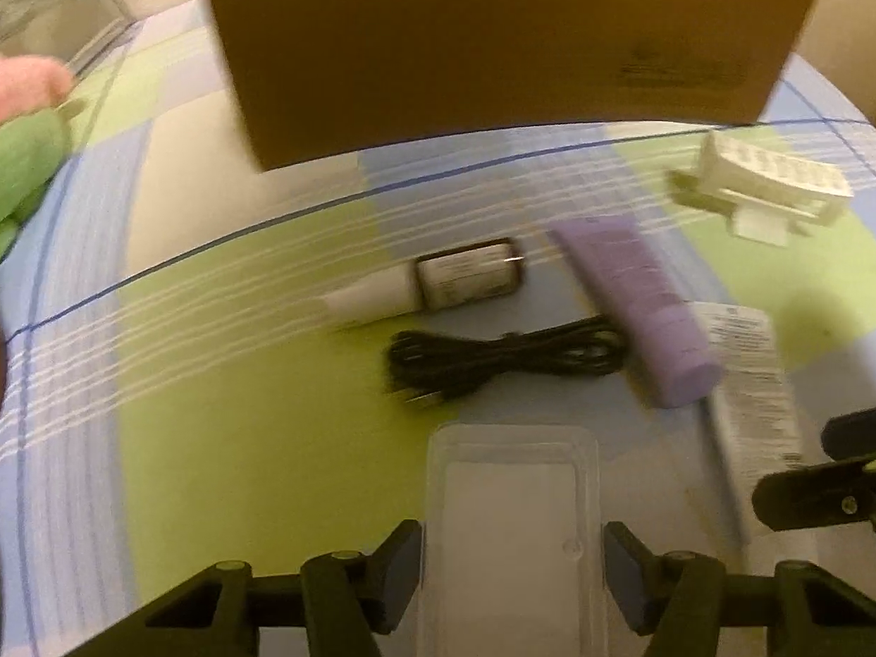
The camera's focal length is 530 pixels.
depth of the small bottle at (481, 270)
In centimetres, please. approximately 21.0 centimetres
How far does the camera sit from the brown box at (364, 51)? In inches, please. approximately 8.2 inches
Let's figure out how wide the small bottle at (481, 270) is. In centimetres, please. approximately 2.2 centimetres
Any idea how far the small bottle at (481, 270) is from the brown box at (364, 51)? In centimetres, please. approximately 13.3 centimetres
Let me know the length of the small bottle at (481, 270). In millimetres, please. approximately 85 millimetres
